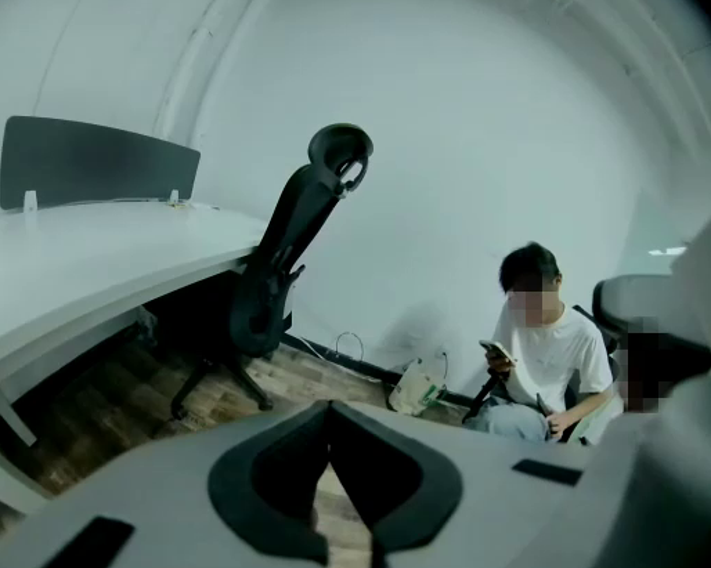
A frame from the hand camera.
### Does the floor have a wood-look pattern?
Yes, it does.

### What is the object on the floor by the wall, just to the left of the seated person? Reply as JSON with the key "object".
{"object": "pale bag"}

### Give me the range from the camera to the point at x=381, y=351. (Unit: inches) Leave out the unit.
52.4

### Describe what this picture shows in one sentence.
A wide-angle view of an office corner with a white desk and a black office chair on the left, and a person in a white T-shirt sitting on the right looking at a phone.

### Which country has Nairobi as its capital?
Kenya

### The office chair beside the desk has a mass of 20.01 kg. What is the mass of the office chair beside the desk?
The office chair beside the desk has a mass of 20.01 kg.

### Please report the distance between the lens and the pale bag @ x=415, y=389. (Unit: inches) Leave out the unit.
42.7

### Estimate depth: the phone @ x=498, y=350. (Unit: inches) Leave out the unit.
22.2

